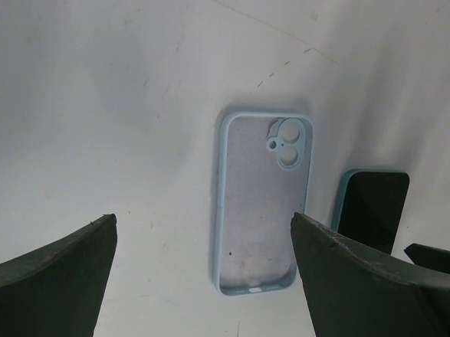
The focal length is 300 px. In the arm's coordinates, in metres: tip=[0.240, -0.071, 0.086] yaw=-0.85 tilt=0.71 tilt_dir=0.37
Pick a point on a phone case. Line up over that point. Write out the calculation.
Phone case: pixel (264, 145)
Where the gripper would land: (172, 184)
Offset right in the image ≈ 0.075 m
Offset up in the image ≈ 0.026 m
Image right, in the arm's axes = (cos(yaw), sin(yaw)) = (cos(-0.85), sin(-0.85)) = (0.660, -0.751)
Image up, in the arm's axes = (-sin(yaw), cos(yaw)) = (0.751, 0.660)
Move = offset right × image right + offset up × image up = 0.075 × (0.660, -0.751) + 0.026 × (0.751, 0.660) = (0.069, -0.039) m
Target = tip + move = (0.240, -0.071) + (0.069, -0.039) = (0.309, -0.110) m
Length of the move = √(0.069² + (-0.039)²) = 0.079 m
Lined up before the move (within 0.02 m)? 0.079 ≥ 0.02, so no
